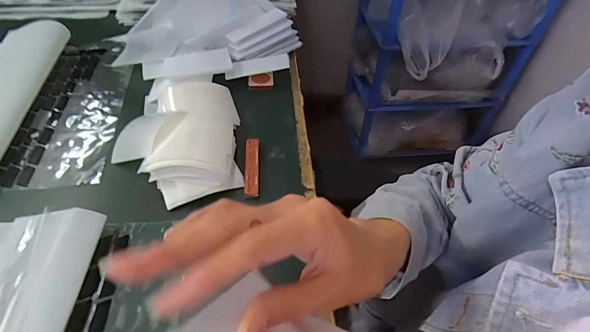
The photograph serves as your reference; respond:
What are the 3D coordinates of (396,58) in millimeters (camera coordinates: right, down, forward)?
(285, -300, 996)

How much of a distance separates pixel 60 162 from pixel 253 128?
0.18 m

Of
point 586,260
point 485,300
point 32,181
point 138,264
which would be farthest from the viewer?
point 32,181

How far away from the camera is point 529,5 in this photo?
0.91m

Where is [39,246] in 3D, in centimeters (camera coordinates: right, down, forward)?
(-18.3, 5.8, 25.6)

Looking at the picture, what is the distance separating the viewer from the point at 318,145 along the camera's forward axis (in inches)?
61.34

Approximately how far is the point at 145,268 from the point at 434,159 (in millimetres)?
1336

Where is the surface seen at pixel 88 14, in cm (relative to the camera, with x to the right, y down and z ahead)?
(-29.8, -21.8, 51.3)

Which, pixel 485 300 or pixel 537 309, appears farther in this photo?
pixel 485 300

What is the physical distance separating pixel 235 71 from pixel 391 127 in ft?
2.71

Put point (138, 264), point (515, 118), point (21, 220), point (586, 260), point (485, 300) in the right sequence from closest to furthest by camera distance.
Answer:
1. point (138, 264)
2. point (586, 260)
3. point (485, 300)
4. point (21, 220)
5. point (515, 118)

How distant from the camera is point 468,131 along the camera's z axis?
4.060ft

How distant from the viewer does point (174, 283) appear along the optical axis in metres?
0.14

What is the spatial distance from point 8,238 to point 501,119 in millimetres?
1296

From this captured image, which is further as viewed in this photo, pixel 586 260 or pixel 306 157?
pixel 306 157

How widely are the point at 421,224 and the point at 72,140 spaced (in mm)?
340

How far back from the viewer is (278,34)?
1.440 ft

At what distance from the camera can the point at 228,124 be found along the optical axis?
363 millimetres

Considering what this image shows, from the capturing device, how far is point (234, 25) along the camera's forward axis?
0.44 m

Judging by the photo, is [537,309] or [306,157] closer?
[537,309]

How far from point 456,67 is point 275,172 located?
82.8cm

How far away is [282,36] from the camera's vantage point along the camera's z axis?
442 mm

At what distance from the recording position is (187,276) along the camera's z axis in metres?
0.15
